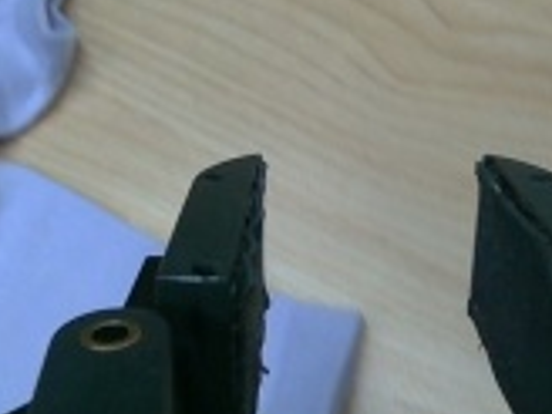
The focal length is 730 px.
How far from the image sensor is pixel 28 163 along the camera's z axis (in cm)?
22.7

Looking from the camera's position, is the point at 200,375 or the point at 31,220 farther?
the point at 31,220

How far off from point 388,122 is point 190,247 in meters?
0.137

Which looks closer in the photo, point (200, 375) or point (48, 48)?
point (200, 375)

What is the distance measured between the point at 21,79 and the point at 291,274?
0.115m

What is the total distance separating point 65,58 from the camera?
0.798 ft

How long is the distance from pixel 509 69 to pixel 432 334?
0.275ft

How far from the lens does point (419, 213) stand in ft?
0.622

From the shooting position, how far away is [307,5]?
0.237 m

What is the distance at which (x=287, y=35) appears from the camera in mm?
232

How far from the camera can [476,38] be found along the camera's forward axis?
0.216m

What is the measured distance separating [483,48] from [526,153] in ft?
0.129

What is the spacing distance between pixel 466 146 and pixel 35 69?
14.0 cm

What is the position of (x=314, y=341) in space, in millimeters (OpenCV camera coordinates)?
(9, 31, 172)

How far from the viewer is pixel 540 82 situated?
0.665 feet

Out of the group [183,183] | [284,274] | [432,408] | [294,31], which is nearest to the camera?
[432,408]

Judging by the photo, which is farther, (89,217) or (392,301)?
(89,217)

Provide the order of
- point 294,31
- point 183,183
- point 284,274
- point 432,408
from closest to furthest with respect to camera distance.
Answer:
point 432,408 → point 284,274 → point 183,183 → point 294,31

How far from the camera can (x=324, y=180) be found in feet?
0.661

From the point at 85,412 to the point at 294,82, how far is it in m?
0.171

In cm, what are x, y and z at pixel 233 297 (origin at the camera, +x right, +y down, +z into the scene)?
(-0.4, 0.9, 7.3)

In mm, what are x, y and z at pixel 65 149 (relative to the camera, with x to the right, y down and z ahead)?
(-64, -18, 226)

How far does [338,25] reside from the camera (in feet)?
0.754
